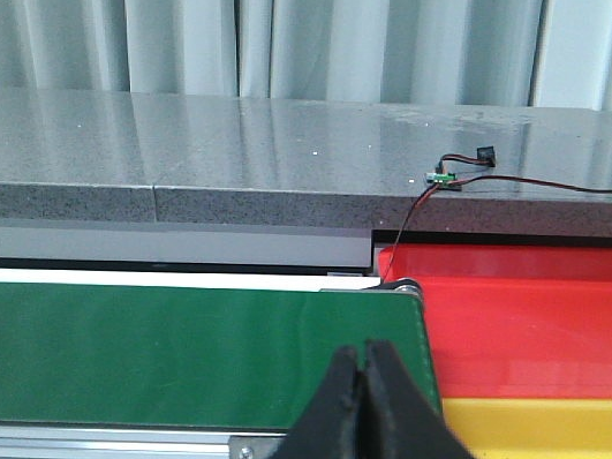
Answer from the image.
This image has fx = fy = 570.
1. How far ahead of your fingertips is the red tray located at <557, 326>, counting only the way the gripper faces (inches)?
14.2 in.
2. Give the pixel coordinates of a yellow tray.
<603, 454>
